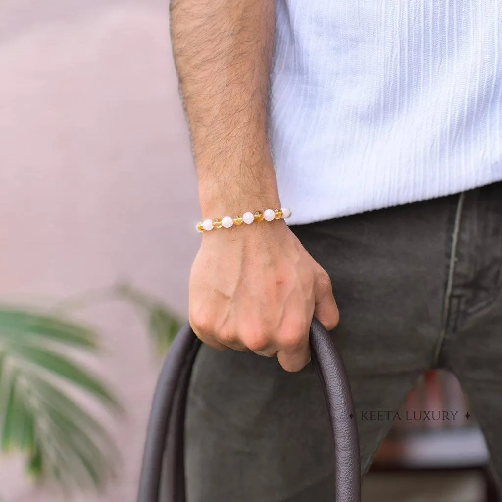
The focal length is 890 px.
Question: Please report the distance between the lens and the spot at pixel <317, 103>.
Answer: It's about 27.5 inches away.

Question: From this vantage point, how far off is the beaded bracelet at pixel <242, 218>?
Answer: The beaded bracelet at pixel <242, 218> sits about 25.6 inches away.

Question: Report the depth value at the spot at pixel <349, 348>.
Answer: I'd say 29.0 inches.

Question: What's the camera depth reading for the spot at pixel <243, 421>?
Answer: It's roughly 30.0 inches from the lens.

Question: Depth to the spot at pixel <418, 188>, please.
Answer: Close to 27.0 inches.

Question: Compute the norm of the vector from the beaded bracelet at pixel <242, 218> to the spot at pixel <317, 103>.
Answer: approx 4.7 inches

